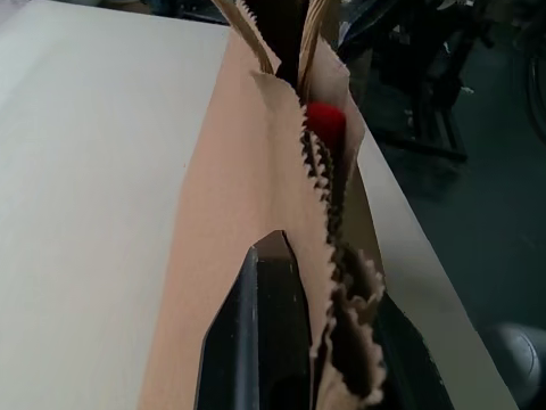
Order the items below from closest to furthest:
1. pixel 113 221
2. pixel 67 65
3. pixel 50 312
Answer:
pixel 50 312 < pixel 113 221 < pixel 67 65

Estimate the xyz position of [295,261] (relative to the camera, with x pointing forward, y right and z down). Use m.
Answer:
(0.080, 0.004, 0.010)

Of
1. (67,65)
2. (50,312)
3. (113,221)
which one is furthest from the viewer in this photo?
(67,65)

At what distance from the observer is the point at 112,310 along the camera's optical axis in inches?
8.45

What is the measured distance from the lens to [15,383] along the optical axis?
176mm

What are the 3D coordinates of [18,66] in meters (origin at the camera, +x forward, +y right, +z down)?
(0.404, -0.231, -0.126)

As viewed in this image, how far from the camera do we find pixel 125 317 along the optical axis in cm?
21.3

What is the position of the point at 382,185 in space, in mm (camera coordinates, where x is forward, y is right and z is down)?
(352, 84, -15)

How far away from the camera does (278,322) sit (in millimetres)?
67

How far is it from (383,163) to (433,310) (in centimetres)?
15.1

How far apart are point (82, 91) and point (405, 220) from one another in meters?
0.287

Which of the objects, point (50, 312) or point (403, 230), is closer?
point (50, 312)

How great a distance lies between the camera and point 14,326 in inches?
7.70

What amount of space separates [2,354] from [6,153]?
16.4 centimetres

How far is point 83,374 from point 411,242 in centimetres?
21.3

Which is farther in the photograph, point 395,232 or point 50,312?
point 395,232

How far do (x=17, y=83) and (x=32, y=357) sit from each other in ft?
0.920

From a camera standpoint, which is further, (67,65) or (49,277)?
(67,65)

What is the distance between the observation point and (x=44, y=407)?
172 mm

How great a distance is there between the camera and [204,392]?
6.2cm

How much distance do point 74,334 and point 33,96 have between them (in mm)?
247

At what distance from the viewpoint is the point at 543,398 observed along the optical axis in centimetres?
37.0

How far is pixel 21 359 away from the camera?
0.184 m
